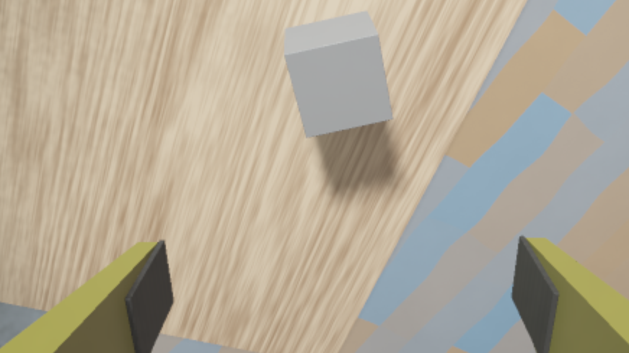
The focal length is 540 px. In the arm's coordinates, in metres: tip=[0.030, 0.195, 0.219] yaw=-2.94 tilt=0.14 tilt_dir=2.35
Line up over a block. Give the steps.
Block: pixel (338, 74)
Going straight down, the gripper lands at: (311, 9)
Error right in the image ≈ 0.012 m
Error up in the image ≈ -0.022 m
Image right, in the arm's axes = (cos(yaw), sin(yaw)) = (cos(-2.94), sin(-2.94)) = (-0.980, -0.200)
Image up, in the arm's axes = (-sin(yaw), cos(yaw)) = (0.200, -0.980)
Move = error right * image right + error up * image up = 0.012 * (-0.980, -0.200) + (-0.022) * (0.200, -0.980) = (-0.016, 0.019) m
New position = tip + move = (0.030, 0.195) + (-0.016, 0.019) = (0.014, 0.214) m
Distance to move = sqrt((-0.016)^2 + 0.019^2) = 0.025 m
Lined up before the move (within 0.02 m)? 0.025 >= 0.02, so no
